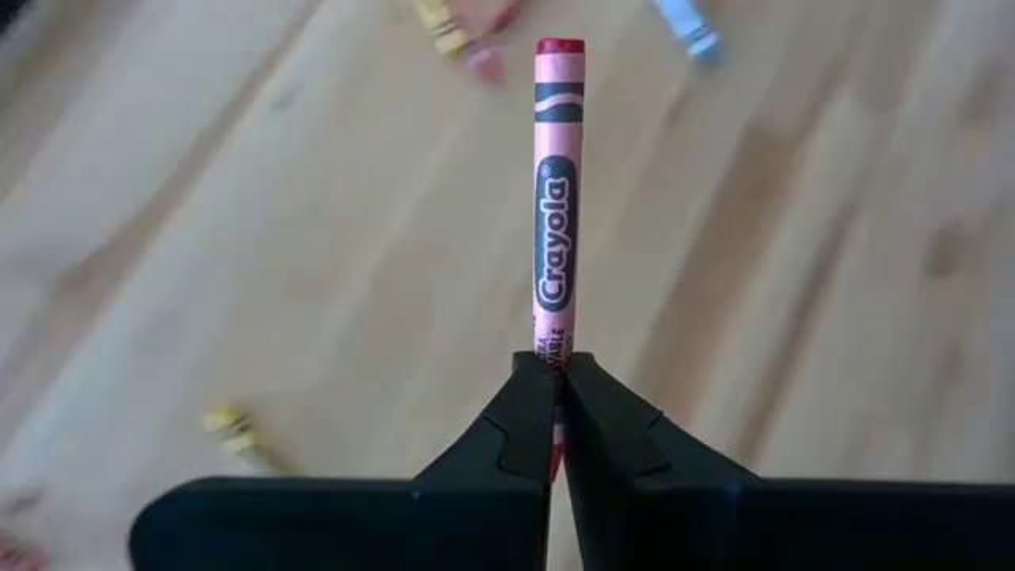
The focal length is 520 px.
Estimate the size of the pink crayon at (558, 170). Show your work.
Real size ~ 5.8 cm
Edges: (557, 368), (560, 40)
Size in pixels = sqrt((560 - 557)**2 + (368 - 40)**2) = 328 px
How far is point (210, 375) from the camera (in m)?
0.221
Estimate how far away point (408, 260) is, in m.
0.243
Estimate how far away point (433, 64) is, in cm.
25.5
